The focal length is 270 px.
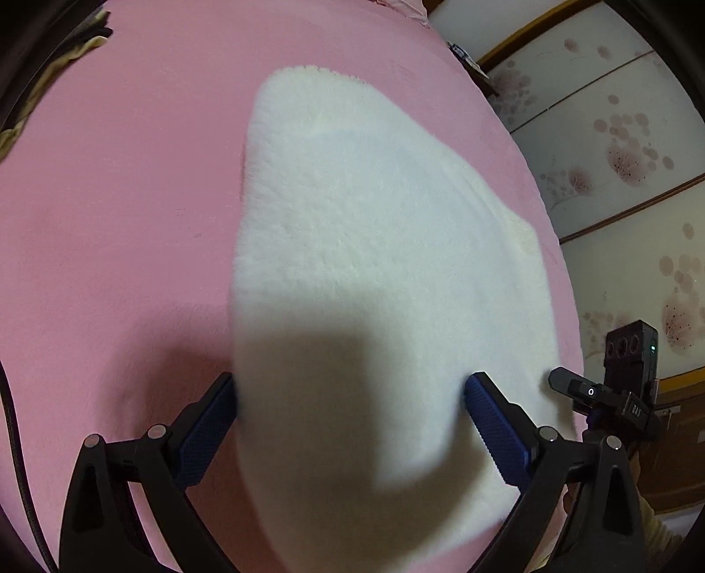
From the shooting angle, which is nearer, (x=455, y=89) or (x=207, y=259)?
(x=207, y=259)

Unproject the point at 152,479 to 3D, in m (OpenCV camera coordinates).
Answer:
(-0.053, 0.048, 0.046)

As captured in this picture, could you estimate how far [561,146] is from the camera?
88.3 cm

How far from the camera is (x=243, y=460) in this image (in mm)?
113

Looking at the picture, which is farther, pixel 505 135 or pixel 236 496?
pixel 505 135

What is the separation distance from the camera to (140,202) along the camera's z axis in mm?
122

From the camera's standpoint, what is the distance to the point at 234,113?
0.551ft

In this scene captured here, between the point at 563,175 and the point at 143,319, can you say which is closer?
the point at 143,319

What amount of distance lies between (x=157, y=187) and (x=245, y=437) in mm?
154

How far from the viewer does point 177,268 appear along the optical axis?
0.13m

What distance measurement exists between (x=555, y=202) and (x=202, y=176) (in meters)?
1.40

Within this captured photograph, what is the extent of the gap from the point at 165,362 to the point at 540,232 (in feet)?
1.95

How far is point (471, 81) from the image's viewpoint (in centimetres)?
58.9

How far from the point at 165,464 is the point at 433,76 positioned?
684mm

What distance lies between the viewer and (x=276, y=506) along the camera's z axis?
0.353 feet

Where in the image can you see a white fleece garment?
[375,243]

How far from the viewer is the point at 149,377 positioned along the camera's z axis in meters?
0.11

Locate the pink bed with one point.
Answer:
[110, 220]

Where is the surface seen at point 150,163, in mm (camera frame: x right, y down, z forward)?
(-133, -90, 127)
